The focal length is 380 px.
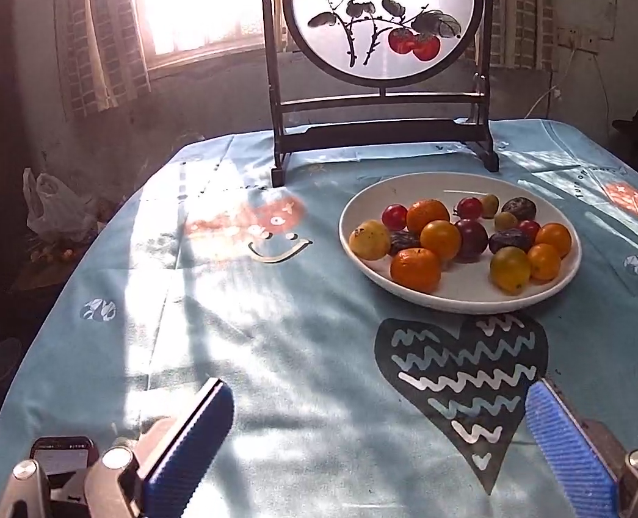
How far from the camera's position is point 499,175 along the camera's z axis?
53.8cm

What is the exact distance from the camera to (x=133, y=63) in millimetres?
988

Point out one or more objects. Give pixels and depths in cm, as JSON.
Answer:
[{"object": "dark-framed screen", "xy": [382, 20], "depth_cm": 48.9}, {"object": "fruits", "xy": [469, 243], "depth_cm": 34.6}, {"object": "blue tablecloth", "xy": [287, 365], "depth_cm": 29.3}]

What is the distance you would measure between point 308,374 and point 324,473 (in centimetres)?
8.4

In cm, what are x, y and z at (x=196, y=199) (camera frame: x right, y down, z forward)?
(-18.3, -8.8, 53.1)

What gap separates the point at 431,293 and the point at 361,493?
0.189m

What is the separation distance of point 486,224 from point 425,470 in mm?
301

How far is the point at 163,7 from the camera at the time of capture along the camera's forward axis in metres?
0.978

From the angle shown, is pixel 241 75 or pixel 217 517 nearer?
pixel 217 517

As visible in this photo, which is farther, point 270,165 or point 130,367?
point 270,165

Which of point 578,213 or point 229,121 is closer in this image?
point 578,213

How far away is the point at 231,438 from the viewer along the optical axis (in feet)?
0.801

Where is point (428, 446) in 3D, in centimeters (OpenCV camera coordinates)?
(7.0, 12.6, 22.1)

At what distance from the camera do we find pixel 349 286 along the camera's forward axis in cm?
35.8

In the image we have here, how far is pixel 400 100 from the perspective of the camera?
563mm

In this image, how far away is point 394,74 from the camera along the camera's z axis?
53.8 centimetres

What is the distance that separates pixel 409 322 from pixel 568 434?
240mm

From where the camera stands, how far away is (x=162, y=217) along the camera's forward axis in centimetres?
48.9
